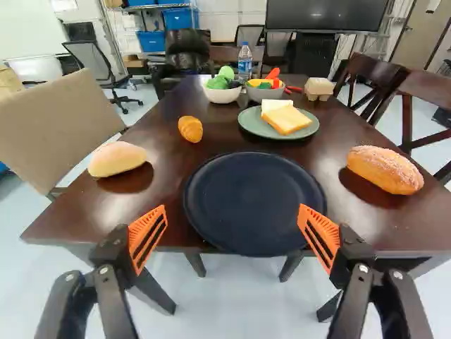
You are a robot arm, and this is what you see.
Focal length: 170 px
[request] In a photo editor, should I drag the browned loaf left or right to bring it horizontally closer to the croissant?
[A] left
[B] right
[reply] [A] left
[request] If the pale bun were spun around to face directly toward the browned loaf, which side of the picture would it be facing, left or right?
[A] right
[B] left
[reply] [A] right
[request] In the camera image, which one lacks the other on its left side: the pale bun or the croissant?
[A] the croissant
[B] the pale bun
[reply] [B] the pale bun
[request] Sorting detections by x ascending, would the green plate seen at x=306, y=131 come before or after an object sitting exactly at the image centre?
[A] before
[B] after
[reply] [B] after
